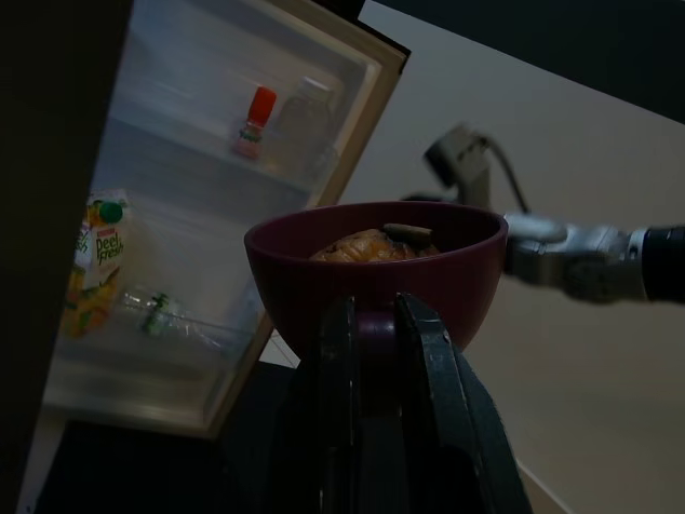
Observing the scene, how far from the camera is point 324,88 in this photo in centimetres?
59.2

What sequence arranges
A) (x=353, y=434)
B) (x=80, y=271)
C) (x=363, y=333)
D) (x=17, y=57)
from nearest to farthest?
(x=353, y=434) < (x=363, y=333) < (x=17, y=57) < (x=80, y=271)

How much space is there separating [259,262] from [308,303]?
2.9 centimetres

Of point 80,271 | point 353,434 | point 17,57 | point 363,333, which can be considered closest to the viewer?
point 353,434

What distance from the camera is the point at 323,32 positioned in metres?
0.558

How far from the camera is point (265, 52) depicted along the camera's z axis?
57.1 centimetres

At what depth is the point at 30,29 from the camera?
0.530ft

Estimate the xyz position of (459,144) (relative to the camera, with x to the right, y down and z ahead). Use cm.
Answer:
(10.5, -10.2, 38.9)

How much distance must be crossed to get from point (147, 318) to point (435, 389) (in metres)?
0.650

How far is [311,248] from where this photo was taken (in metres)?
0.228

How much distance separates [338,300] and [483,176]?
0.333 meters

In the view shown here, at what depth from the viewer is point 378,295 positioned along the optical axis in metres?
0.121

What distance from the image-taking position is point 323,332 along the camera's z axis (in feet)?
0.295

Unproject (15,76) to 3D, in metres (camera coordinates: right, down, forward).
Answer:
(-0.126, -0.070, 0.165)

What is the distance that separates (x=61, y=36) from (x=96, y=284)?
1.546ft

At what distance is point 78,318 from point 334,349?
2.007ft

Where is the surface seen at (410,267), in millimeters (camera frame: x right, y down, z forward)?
(19, 3, 121)

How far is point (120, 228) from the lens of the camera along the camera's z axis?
565 mm

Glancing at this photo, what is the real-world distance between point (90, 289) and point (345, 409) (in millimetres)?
599

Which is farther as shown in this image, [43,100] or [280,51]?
[280,51]

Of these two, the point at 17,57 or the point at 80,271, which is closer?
the point at 17,57

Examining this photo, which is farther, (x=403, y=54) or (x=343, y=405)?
(x=403, y=54)

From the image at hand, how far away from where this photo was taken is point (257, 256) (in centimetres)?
15.5
